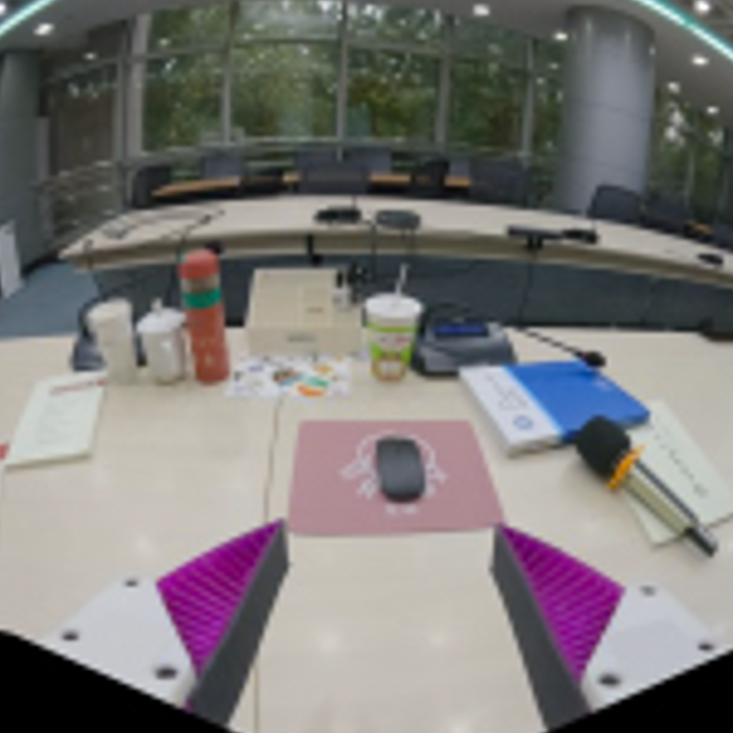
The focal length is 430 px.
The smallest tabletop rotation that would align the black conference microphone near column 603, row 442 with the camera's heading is 34°.
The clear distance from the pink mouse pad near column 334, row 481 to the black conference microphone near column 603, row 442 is 121 millimetres.
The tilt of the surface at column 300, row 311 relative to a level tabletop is 28°.
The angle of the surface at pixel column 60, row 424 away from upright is 90°.
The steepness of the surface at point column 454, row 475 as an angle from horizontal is 1°.
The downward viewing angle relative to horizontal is 31°.
